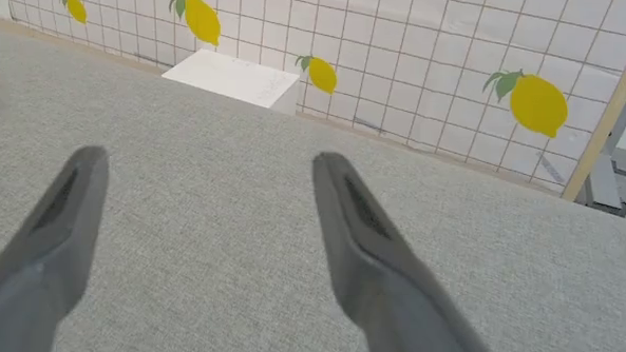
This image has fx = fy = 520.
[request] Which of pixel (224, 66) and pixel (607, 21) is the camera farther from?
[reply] pixel (224, 66)
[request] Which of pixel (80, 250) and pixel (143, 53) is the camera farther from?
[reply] pixel (143, 53)
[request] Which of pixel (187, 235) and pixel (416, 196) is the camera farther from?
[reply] pixel (416, 196)
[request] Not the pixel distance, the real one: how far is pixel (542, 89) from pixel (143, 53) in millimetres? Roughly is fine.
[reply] about 750 millimetres
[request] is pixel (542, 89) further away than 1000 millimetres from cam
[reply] no
